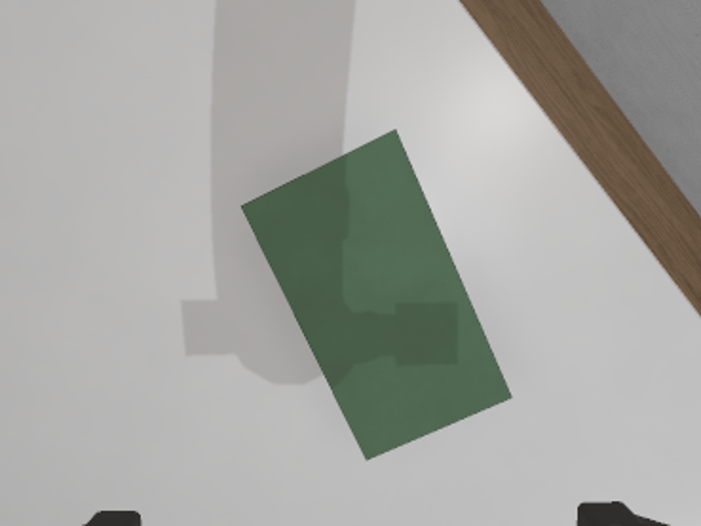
- Can you tell me which is farther away, the spot at pixel x=578, y=390 or the spot at pixel x=641, y=23? Tell me briefly.
- The more distant is the spot at pixel x=641, y=23.
- i need the depth for the spot at pixel x=234, y=147
A rough figure will do. Tell me briefly.
- Around 409mm.
- what is distance of the box at x=378, y=297 to the camera
A rough figure will do. Tell me briefly.
- About 359mm from the camera.
- What is the depth value of the spot at pixel x=111, y=112? A rough figure will do. Tell me briefly.
- Roughly 409mm.
- How far away does the spot at pixel x=367, y=57 sit from the point where this was shot? A rough figure will do. Tell me briefly.
- It's about 403mm away.
- At what distance from the camera does the spot at pixel x=686, y=236 appear? A rough figure will do. Tell me briefly.
- The depth is 1086mm.
- What's the camera's distance to the spot at pixel x=483, y=52? A rough figure will do. Tell me briefly.
- Its depth is about 402mm.
